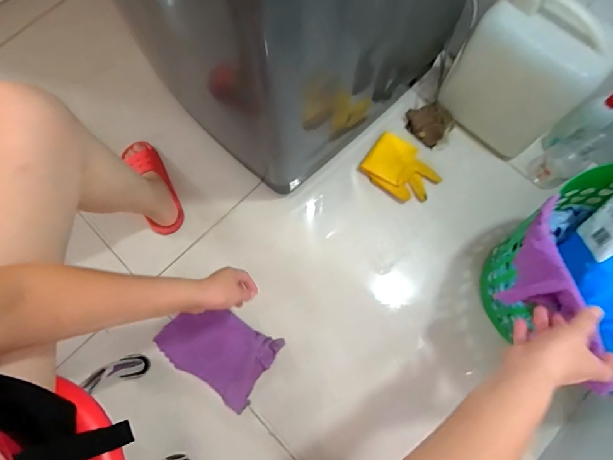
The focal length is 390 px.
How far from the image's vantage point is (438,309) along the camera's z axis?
88.1 cm

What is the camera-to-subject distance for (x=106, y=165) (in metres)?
0.538

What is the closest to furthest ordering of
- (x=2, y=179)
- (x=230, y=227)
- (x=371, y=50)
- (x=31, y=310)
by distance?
(x=31, y=310) → (x=2, y=179) → (x=371, y=50) → (x=230, y=227)

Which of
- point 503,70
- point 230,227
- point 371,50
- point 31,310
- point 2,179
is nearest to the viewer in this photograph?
point 31,310

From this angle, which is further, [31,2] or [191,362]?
[31,2]

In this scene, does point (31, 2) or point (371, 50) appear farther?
point (31, 2)

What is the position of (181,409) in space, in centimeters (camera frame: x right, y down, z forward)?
(-25.3, 36.3, 78.7)

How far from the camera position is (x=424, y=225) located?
909 millimetres

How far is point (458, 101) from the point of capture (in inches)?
36.02

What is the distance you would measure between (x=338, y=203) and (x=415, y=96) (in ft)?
1.189

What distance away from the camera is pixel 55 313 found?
38.6cm

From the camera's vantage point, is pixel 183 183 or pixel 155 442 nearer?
pixel 155 442

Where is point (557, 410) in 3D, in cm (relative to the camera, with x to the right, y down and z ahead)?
(52.8, 38.0, 84.1)

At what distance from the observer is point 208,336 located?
2.676 feet

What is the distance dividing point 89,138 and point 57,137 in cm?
5.4

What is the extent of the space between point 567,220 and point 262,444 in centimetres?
74.6

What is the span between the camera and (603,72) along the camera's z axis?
2.218 feet

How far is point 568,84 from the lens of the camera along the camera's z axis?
0.699m

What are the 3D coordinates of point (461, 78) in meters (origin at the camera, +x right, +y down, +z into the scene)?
(0.341, -0.335, 0.859)

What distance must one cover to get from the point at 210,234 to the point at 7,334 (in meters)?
0.558

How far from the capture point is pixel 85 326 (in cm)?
43.5

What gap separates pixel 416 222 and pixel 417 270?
110 mm

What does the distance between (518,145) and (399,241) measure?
33.7cm
